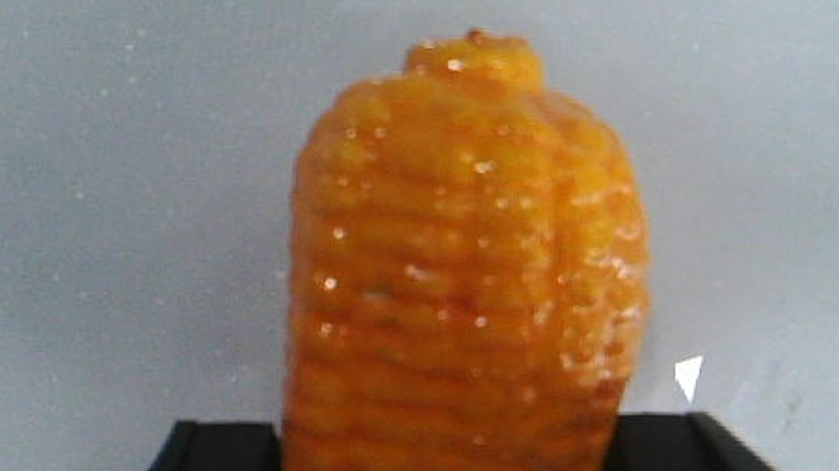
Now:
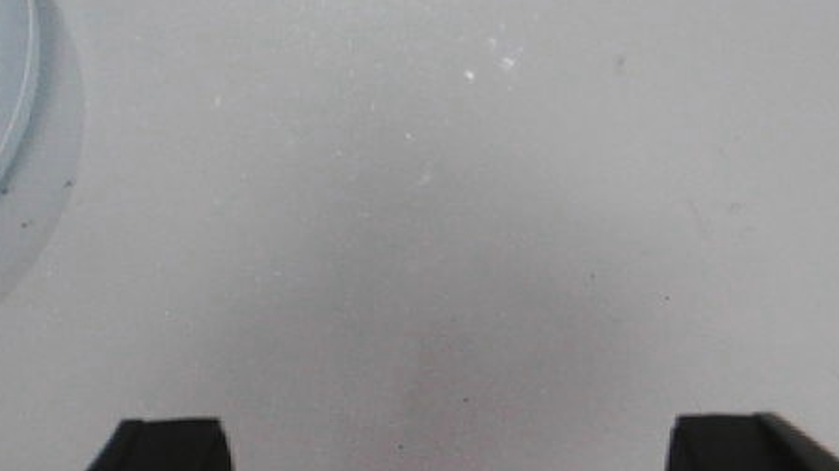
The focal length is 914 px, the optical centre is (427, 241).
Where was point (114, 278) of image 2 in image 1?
out of view
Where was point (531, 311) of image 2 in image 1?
out of view
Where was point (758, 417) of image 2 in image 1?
on the gripper
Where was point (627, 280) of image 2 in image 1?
out of view
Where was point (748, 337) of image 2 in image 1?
out of view
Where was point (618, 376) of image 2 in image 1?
out of view
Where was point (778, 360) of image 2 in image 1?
out of view
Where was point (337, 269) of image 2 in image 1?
out of view
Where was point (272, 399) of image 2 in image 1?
out of view
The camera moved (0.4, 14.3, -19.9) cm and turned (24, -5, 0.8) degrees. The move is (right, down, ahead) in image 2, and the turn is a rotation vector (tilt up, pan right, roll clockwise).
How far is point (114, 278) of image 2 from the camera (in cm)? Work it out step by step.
Match in image 1: out of view, so can't triangulate
Estimated depth ≈ 32.2 cm
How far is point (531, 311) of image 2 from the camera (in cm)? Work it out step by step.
Match in image 1: out of view, so can't triangulate
Estimated depth ≈ 30.4 cm
